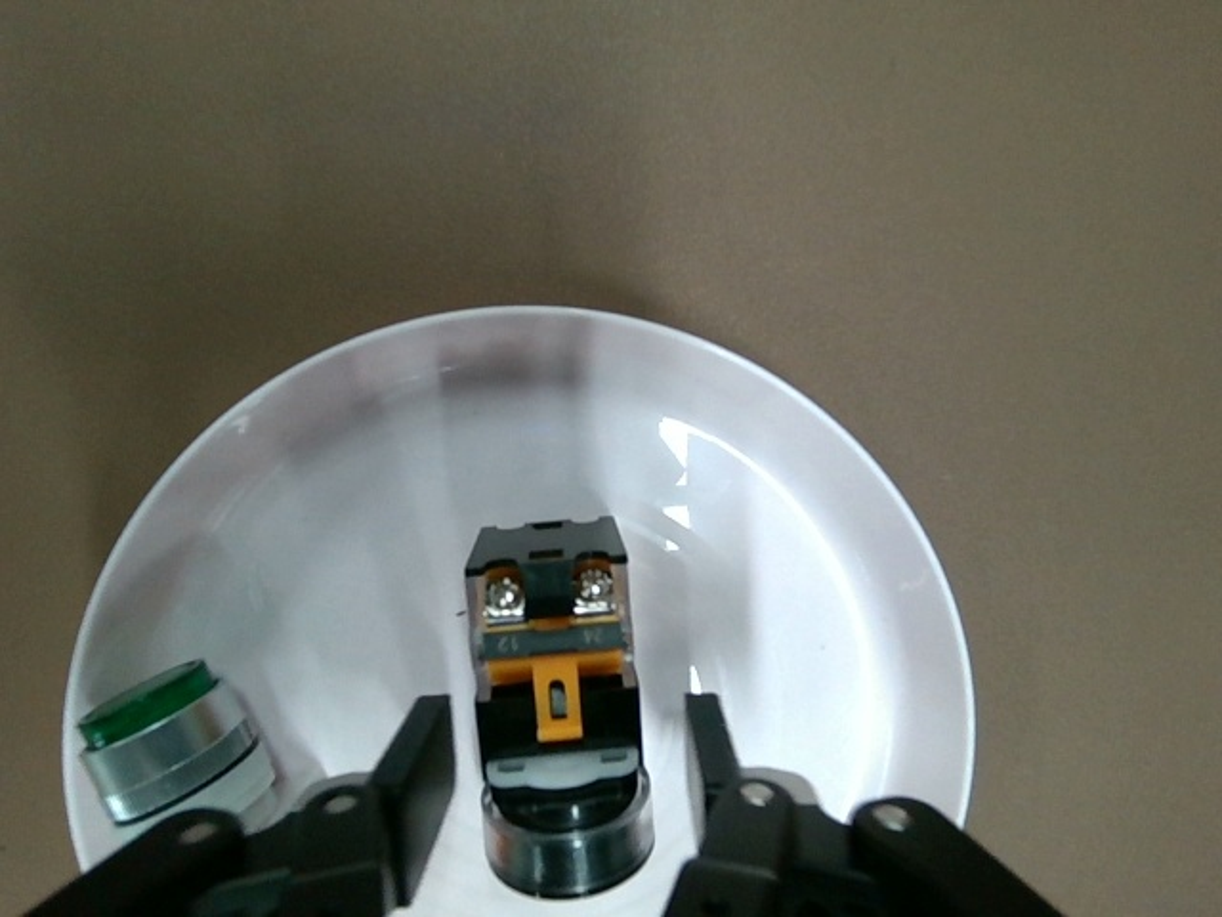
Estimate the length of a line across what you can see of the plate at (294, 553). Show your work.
Real size ~ 17.0 cm
Edge pixels: (88, 610), (955, 610)
Size in pixels = 955 - 88 = 867 px
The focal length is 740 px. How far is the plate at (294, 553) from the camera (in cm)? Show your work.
Depth = focal length * real size / size in pixels = 740 * 17.0 / 867 = 14.5 cm
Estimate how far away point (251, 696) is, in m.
0.153
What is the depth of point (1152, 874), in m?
0.183
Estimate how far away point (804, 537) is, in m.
0.158
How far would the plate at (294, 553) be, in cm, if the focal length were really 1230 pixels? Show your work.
Depth = focal length * real size / size in pixels = 1230 * 17.0 / 867 = 24.1 cm
